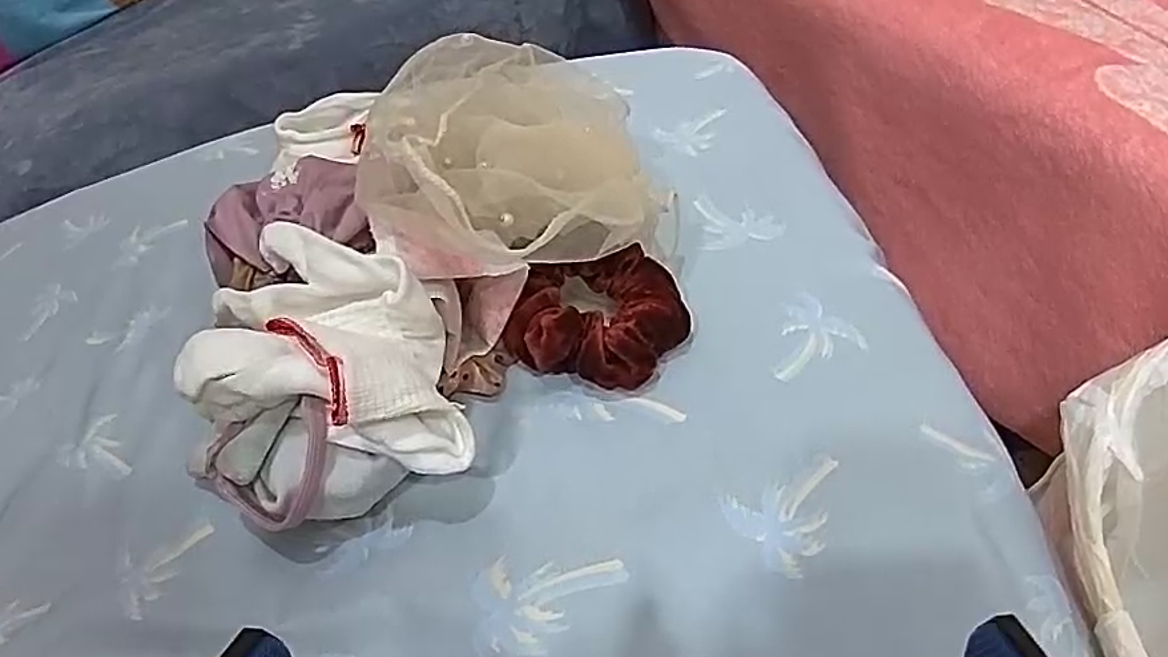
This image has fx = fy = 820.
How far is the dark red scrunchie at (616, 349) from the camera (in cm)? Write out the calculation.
True span ≈ 7.2 cm
Edge pixels: (523, 293), (689, 333)
Span in pixels = √((689 − 523)² + (333 − 293)²) = 171 px
Depth = focal length × true span / span in pixels = 820 × 7.2 / 171 = 34.5 cm
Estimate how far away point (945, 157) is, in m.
0.495
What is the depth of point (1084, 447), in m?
0.282
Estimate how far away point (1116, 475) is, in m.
0.277
